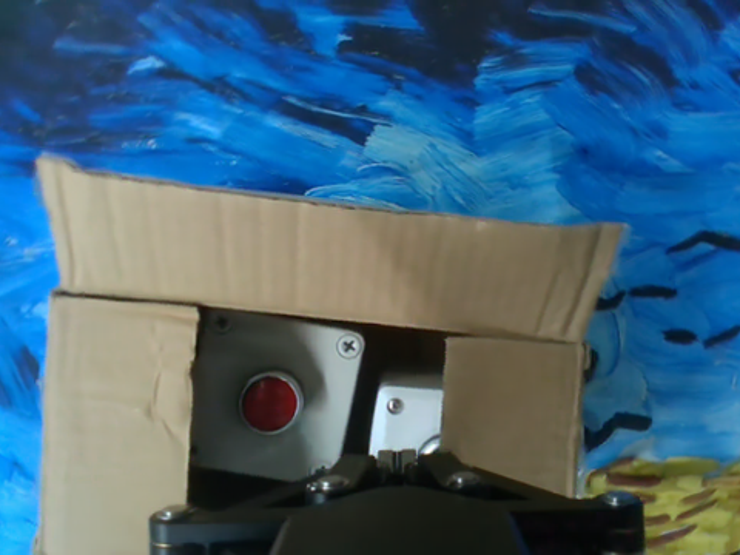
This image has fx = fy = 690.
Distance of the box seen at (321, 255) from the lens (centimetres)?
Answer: about 25.3 centimetres
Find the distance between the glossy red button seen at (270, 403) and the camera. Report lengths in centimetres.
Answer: about 31.6 centimetres
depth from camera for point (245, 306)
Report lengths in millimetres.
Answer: about 272 millimetres
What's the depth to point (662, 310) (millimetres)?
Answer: about 410 millimetres
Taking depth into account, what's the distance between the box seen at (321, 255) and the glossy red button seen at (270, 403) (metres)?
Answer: about 0.094 metres
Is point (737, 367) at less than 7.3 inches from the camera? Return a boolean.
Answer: false
